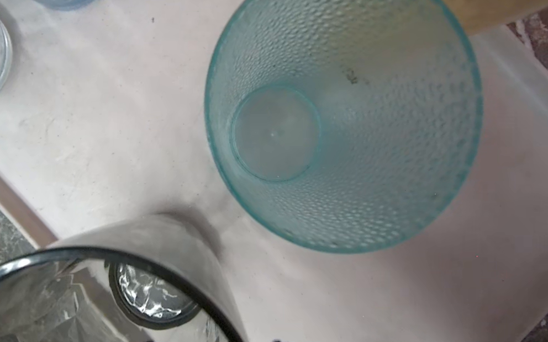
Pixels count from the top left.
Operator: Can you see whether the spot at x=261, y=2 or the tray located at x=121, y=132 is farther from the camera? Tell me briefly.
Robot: The tray located at x=121, y=132 is more distant.
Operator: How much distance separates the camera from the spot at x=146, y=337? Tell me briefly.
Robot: It's 20.2 cm away.
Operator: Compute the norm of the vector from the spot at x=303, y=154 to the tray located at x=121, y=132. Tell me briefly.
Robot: Around 10.8 cm.
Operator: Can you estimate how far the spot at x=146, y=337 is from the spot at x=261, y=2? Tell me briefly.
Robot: Approximately 17.6 cm.
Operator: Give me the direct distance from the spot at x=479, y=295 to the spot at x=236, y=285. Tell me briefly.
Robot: It comes to 14.2 cm.
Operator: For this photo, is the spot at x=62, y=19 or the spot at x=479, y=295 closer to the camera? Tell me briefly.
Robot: The spot at x=62, y=19 is closer to the camera.
